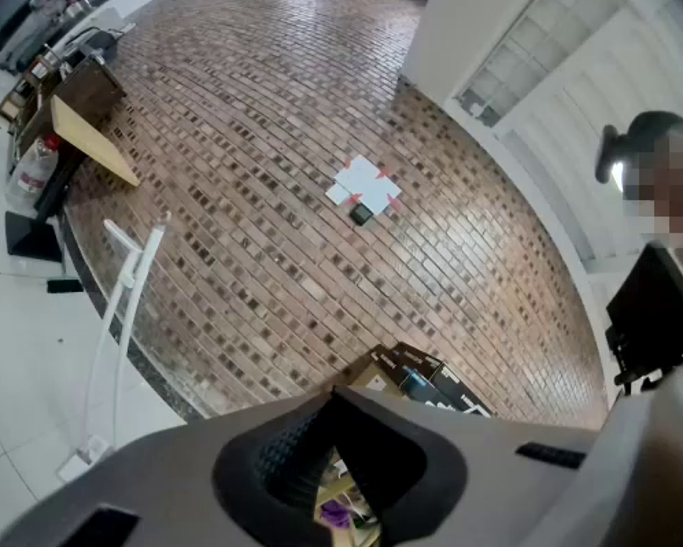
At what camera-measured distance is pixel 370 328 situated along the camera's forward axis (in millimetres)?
951

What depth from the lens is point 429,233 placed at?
1.041 metres

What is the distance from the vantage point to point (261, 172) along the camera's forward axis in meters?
0.961

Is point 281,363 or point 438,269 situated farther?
point 438,269

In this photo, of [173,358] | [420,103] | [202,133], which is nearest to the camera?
[173,358]

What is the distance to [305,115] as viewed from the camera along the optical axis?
1.028 m

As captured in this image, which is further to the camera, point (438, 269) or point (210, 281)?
point (438, 269)

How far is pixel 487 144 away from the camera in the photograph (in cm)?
119.2

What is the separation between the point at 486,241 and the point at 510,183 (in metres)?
0.579

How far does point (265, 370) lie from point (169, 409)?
0.590m

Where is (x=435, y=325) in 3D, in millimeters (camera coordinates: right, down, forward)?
(485, 264, 994)

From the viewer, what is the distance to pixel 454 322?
3.315 ft

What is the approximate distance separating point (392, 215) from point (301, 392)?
982mm

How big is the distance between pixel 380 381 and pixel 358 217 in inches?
29.07

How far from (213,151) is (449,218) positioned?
53.10 inches

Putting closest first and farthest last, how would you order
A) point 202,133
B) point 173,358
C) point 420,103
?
point 173,358 → point 202,133 → point 420,103

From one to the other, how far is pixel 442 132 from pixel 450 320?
46.16 inches

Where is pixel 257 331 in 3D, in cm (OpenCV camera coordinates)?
(-38.8, 26.3, 88.2)

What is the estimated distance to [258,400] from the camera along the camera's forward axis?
845 mm

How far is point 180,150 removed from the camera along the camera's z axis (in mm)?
915

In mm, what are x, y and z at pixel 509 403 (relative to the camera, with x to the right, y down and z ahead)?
(1143, 853, 1019)

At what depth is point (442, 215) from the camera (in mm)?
1063

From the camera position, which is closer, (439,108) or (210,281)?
(210,281)
